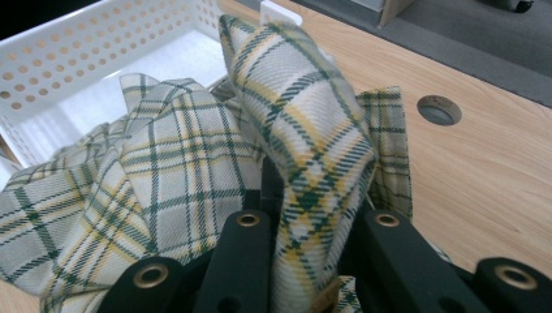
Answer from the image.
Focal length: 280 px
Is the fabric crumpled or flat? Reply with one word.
Crumpled

Of the surface at (x=369, y=271) and the surface at (x=496, y=65), which lies nearer to the camera? Use a full sentence.
Between the surface at (x=369, y=271) and the surface at (x=496, y=65), the lens is nearest to the surface at (x=369, y=271).

camera to the basket seen at (x=83, y=52) distance pls
Use a full sentence.
The distance from the camera to the basket seen at (x=83, y=52) is 13.3 inches.

How much farther away does the surface at (x=353, y=51) sit than the surface at (x=284, y=271)? Use a full sentence.
The difference in camera distance, the surface at (x=353, y=51) minus the surface at (x=284, y=271), is 13.0 inches.

Give me the range from the camera to the surface at (x=517, y=144). Tell me briefly.
The camera depth at the surface at (x=517, y=144) is 11.8 inches.

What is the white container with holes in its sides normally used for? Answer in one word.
Storage

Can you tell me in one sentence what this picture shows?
A black gripper holds a piece of plaid cloth in white, green and yellow above a light wooden table, with a white perforated plastic basket at the upper left.

